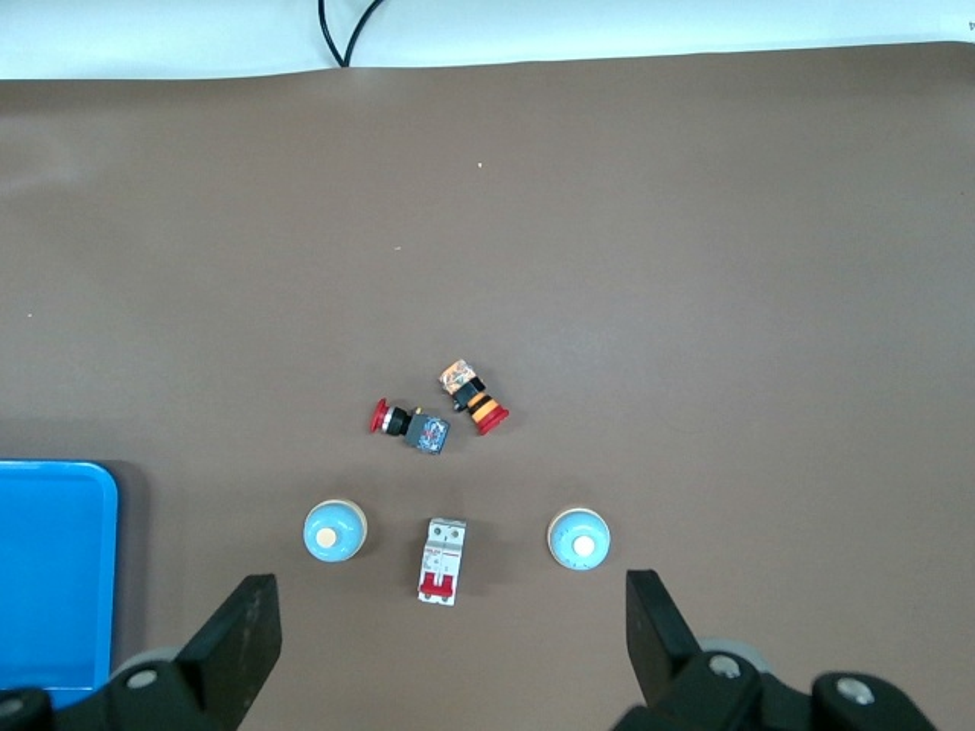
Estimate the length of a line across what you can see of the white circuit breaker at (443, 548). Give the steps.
Actual span ≈ 7.8 cm
Edges: (435, 602), (448, 519)
Apparent span = √((448 − 435)² + (602 − 519)²) = 84 px
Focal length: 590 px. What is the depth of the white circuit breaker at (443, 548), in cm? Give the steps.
Distance from the camera = focal length × actual span ÷ apparent span = 590 × 7.8 ÷ 84 = 54.8 cm
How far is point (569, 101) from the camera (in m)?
0.65
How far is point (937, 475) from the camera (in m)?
0.63
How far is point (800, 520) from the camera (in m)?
0.62
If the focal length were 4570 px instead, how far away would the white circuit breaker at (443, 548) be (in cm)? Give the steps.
Distance from the camera = focal length × actual span ÷ apparent span = 4570 × 7.8 ÷ 84 = 424.4 cm
